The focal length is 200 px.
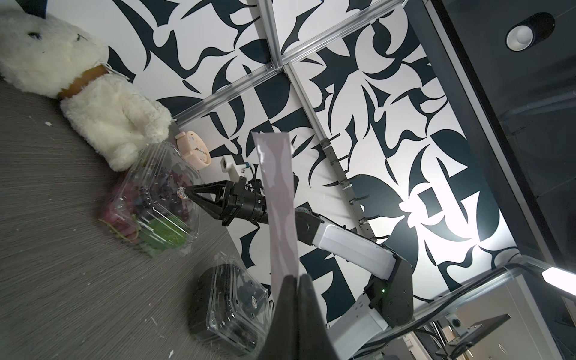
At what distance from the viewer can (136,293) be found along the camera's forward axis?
1.046 ft

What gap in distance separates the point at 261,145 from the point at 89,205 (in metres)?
0.378

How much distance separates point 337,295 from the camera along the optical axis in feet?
2.556

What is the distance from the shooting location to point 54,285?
23.5 cm

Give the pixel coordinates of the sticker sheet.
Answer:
(277, 202)

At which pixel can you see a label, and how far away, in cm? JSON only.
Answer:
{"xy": [181, 193], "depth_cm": 40.4}

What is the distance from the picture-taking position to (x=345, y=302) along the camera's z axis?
2.549 feet

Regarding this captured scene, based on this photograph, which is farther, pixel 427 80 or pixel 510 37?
pixel 510 37

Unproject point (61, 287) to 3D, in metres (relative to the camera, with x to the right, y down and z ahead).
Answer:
(-0.277, 0.127, 0.240)

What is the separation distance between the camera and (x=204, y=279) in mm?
443

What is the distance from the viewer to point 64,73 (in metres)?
0.296

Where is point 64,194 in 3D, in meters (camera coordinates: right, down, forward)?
(-0.324, 0.028, 0.285)

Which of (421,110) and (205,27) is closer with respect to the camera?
(205,27)

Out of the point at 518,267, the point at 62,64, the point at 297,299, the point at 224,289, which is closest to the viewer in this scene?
the point at 297,299

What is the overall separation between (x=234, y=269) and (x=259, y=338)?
1.447 ft

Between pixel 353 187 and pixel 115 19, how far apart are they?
75.3 cm

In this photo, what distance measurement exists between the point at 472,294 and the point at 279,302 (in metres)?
1.008

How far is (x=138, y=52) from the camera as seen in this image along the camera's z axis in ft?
1.482

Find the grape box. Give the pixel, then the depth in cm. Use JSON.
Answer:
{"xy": [156, 199], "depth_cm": 33.4}

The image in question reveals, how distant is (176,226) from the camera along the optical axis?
35.2cm
